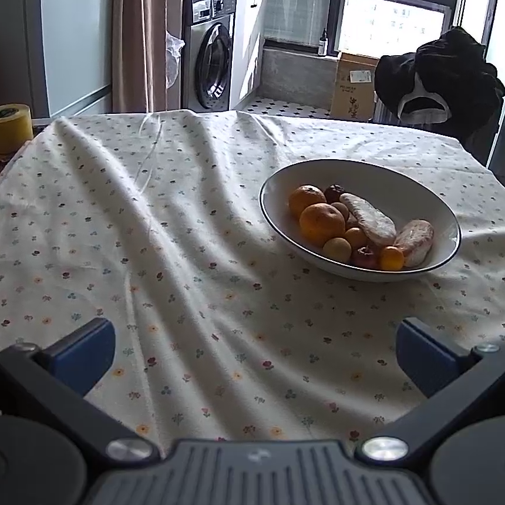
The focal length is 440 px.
Compared with the black garment @ (x=453, y=68), the orange @ (x=322, y=222) sits to the left in the photo.
The horizontal direction the yellow tape roll must move in the image to reach the orange @ (x=322, y=222) is right.
From the camera's view, relative to the white ceramic bowl @ (x=394, y=193), the yellow tape roll is on the left.
Considering only the image's vertical axis, the way the orange @ (x=322, y=222) lies from the yellow tape roll is down.
For the black garment @ (x=453, y=68) versus the white ceramic bowl @ (x=394, y=193) in the camera frame, the vertical direction is up.
the depth move for the white ceramic bowl @ (x=394, y=193) to reach the black garment @ (x=453, y=68), relative to the camera, is farther
